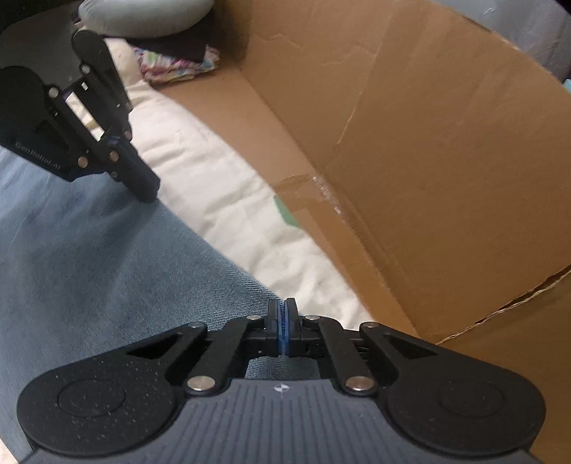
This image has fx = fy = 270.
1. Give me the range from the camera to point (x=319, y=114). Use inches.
11.8 inches
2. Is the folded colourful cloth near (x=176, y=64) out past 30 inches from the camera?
no
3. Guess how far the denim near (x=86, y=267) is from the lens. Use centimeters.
17.1 centimeters
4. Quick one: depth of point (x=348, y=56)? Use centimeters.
22.8 centimeters
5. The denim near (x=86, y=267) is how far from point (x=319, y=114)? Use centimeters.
28.7 centimeters
